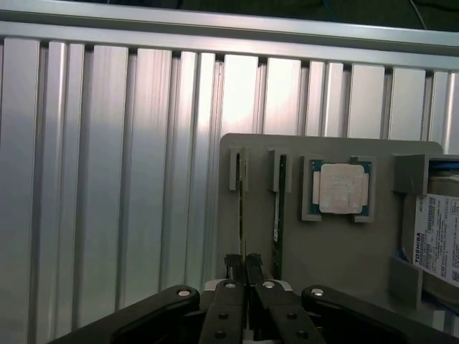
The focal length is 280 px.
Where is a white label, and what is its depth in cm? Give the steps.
Pixel: (435, 252)
Edge pixels: (436, 195), (436, 275)
Size in pixels = 275 − 195 = 80 px
Real size ≈ 6.0 cm
Distance = focal length × real size / size in pixels = 280 × 6.0 / 80 = 21.0 cm
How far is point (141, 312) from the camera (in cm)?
8.7
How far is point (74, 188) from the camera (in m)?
0.26
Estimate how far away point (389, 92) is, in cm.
26.8
